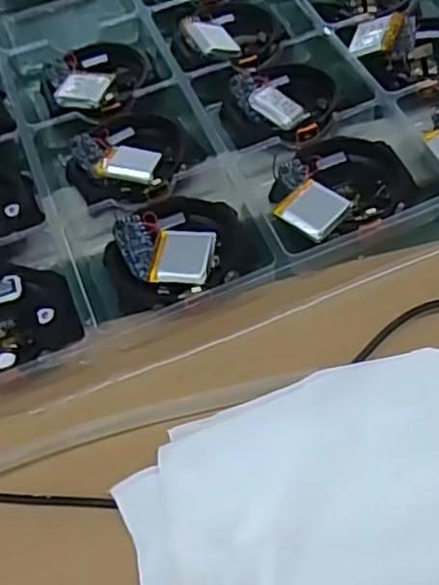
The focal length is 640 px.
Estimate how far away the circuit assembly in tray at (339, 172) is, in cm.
25.3
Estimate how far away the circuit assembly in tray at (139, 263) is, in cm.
24.4
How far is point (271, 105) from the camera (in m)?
0.269
